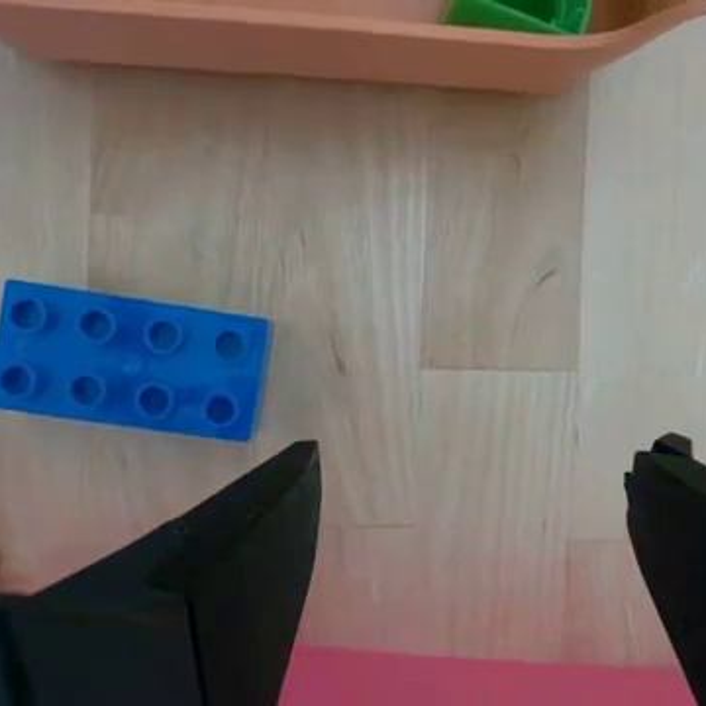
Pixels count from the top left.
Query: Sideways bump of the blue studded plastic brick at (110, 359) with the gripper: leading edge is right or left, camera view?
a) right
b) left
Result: b
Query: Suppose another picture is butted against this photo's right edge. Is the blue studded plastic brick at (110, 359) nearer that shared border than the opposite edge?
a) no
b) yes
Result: a
